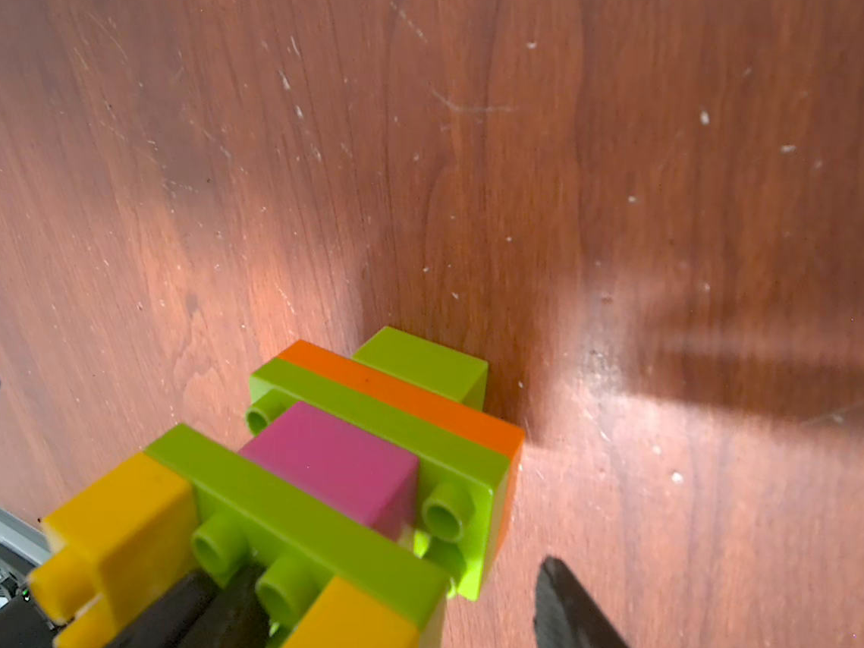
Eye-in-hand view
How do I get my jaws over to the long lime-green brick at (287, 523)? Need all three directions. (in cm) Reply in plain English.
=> The fingertips need to go 2.0 cm left, 2.1 cm up and 0.4 cm back.
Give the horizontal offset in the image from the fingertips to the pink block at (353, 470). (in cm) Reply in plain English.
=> Probably 1.1 cm left.
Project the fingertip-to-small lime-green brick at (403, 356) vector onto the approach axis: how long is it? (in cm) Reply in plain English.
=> About 5.0 cm.
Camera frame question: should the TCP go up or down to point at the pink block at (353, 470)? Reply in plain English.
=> Go up to aim at the pink block at (353, 470).
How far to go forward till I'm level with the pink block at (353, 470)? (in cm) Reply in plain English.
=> 1.0 cm forward.
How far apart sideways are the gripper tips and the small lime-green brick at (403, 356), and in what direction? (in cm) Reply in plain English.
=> Maybe 0.2 cm left.
